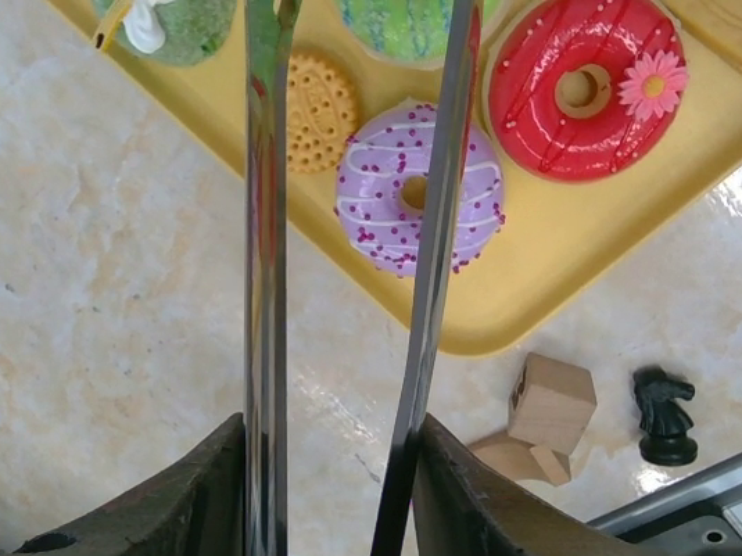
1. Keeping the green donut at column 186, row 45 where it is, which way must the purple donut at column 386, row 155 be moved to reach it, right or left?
left
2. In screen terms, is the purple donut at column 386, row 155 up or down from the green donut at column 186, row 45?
down
